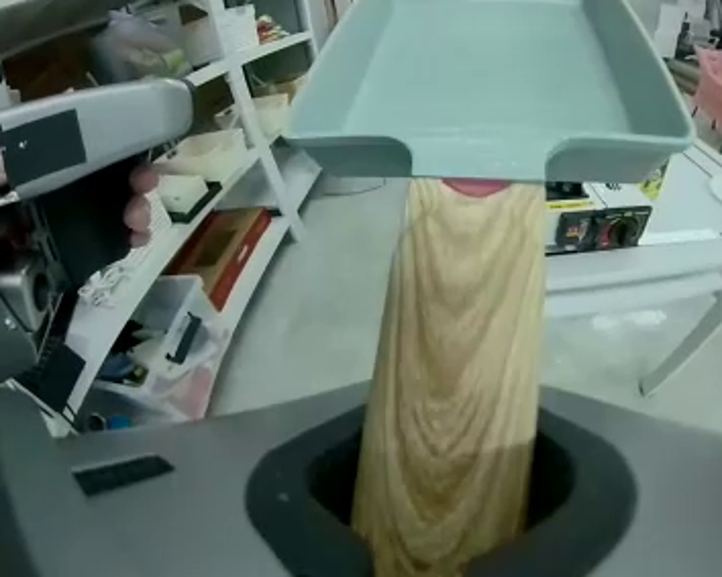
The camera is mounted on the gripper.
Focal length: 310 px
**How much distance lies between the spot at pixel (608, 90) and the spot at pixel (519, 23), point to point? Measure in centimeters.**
around 6.5 centimeters

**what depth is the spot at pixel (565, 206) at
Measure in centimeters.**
around 31.1 centimeters

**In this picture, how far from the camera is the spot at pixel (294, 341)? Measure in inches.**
around 56.1 inches

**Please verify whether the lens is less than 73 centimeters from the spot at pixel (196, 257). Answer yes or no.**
no

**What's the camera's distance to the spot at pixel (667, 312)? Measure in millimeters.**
around 880 millimeters

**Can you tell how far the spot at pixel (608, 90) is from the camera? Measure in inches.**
around 3.4 inches

